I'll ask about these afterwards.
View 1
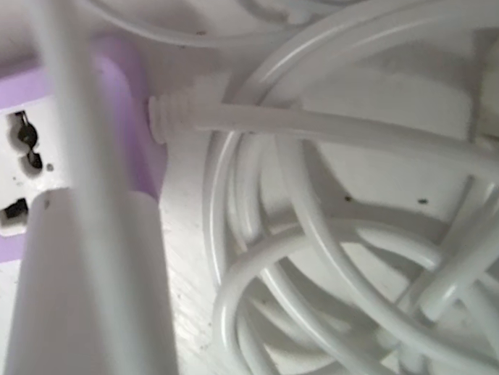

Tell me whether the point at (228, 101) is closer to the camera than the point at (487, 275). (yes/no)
Yes
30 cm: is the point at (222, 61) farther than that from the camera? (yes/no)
No
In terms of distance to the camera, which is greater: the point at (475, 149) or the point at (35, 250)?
The point at (475, 149)
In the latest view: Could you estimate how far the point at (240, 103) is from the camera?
About 14.8 cm
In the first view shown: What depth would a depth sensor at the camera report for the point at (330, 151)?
About 16.6 cm
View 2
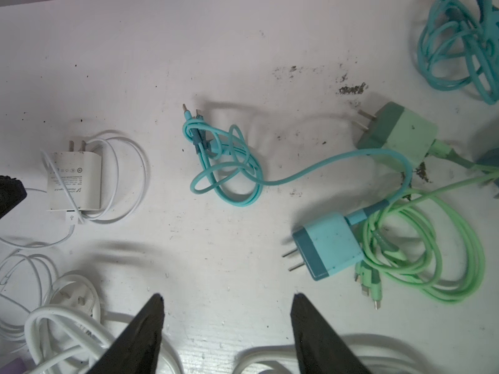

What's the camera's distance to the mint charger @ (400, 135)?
About 19.0 cm
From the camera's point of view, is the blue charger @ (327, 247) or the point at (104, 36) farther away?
The point at (104, 36)
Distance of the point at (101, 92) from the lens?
About 24.2 cm
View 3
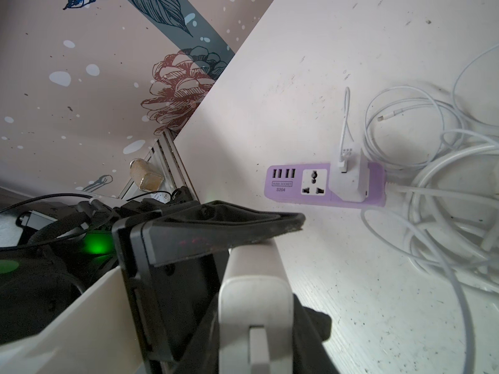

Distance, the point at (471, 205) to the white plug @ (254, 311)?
About 26.4 cm
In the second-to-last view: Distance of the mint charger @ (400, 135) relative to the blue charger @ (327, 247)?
About 10.8 cm
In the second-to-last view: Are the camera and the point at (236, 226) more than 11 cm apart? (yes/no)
Yes
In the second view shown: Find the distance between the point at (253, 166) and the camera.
About 21.1 cm
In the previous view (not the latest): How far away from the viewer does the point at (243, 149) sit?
About 21.5 cm
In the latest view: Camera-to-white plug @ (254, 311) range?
About 7.3 cm
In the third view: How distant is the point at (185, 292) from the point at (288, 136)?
About 29.0 cm
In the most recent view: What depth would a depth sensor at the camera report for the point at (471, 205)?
About 20.7 cm
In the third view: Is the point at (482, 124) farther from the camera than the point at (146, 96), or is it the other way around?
The point at (146, 96)
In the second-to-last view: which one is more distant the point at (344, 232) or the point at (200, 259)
The point at (200, 259)
